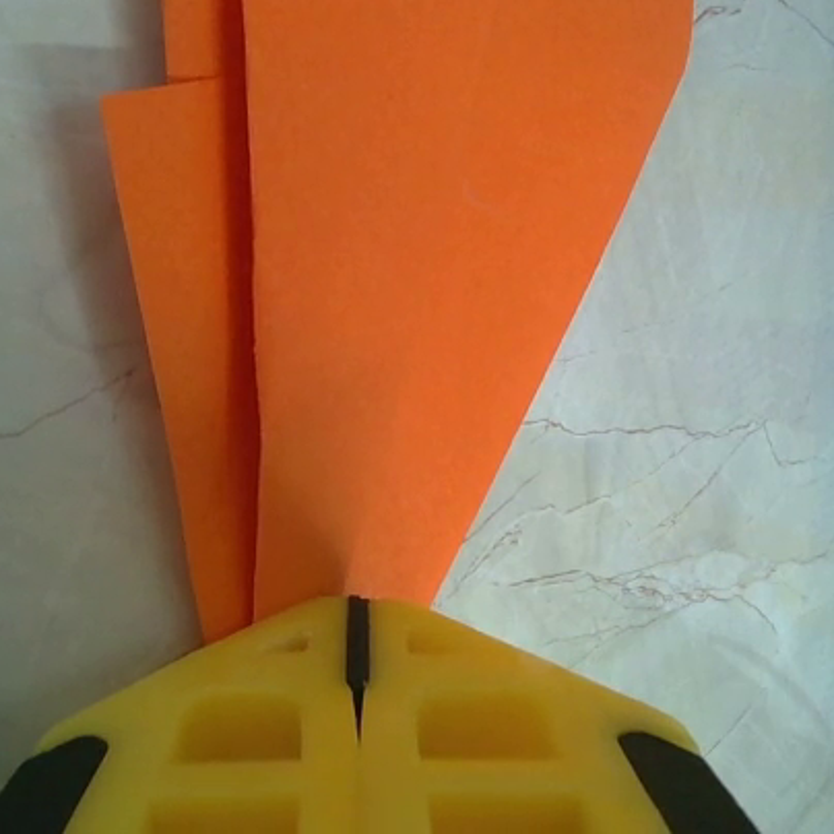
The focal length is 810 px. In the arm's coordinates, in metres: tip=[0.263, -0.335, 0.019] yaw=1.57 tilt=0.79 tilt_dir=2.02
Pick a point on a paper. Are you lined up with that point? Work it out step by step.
Paper: at (461, 38)
Going straight down, the gripper lands at: (335, 635)
Error right in the image: about 0.015 m
Error up in the image: about 0.069 m
Image right, in the arm's axes = (cos(yaw), sin(yaw)) = (cos(1.57), sin(1.57)) = (0.001, 1.000)
Image up, in the arm's axes = (-sin(yaw), cos(yaw)) = (-1.000, 0.001)
Move = error right * image right + error up * image up = 0.015 * (0.001, 1.000) + 0.069 * (-1.000, 0.001) = (-0.069, 0.015) m
Target = tip + move = (0.263, -0.335) + (-0.069, 0.015) = (0.194, -0.320) m
Distance to move = sqrt((-0.069)^2 + 0.015^2) = 0.071 m
Lined up (within 0.02 m)? 0.071 >= 0.02, so no
